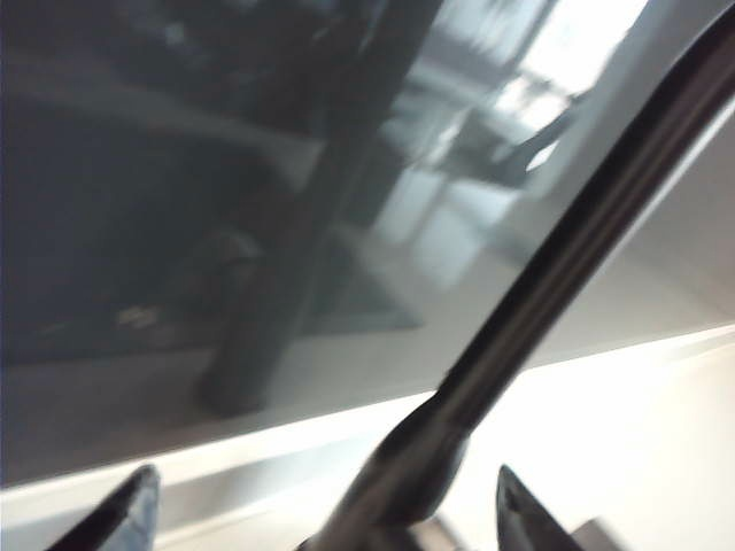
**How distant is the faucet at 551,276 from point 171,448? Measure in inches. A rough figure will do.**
8

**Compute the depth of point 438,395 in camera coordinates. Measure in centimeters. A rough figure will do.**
22

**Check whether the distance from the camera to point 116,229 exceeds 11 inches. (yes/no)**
No

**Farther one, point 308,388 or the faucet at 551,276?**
point 308,388

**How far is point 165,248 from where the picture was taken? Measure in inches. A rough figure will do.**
8

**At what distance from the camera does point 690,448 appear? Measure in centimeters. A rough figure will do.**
64

